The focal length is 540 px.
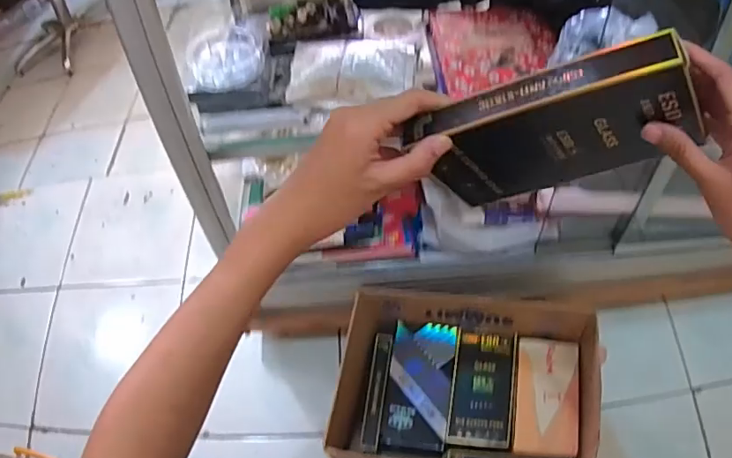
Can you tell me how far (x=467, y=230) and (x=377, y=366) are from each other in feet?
0.81

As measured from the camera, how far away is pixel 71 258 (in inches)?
42.58

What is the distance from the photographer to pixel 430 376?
0.77m

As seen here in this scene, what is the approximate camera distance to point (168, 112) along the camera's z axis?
1.684 ft

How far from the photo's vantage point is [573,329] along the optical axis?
768mm

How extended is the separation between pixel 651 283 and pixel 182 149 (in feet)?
2.60

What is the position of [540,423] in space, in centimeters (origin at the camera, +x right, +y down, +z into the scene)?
(24.5, 27.8, 70.9)

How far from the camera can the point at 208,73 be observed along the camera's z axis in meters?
0.61

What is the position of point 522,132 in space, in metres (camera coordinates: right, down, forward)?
(0.093, -0.058, 0.311)

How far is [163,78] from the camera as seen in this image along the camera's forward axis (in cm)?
48.2

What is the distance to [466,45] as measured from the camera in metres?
0.66

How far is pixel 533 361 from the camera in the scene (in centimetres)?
76.9

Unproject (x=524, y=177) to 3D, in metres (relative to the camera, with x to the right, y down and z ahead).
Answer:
(0.104, -0.034, 0.348)

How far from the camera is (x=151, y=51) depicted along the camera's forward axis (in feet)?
1.49
